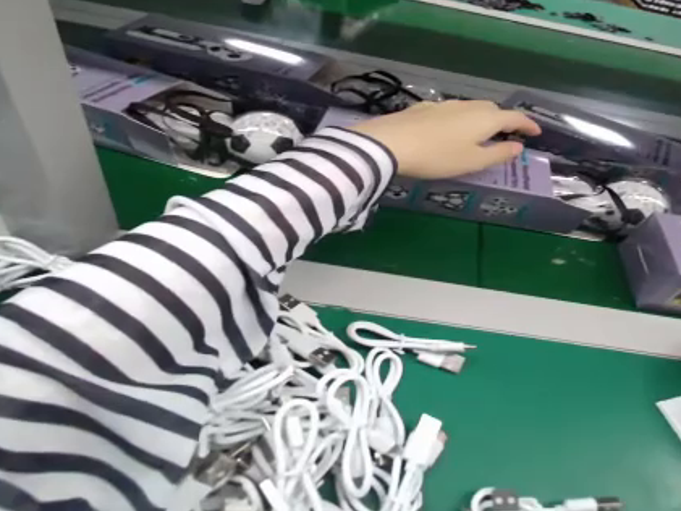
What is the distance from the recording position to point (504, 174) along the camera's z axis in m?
0.37

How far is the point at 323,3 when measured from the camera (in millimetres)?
888

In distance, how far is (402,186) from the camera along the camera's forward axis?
39.2 cm

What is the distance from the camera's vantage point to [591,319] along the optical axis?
341 mm

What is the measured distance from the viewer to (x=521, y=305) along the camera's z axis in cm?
34.5

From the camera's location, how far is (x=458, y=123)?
288 mm

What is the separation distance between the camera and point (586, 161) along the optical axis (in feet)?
1.44

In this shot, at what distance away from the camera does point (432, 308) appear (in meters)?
0.35

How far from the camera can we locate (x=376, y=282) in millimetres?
354
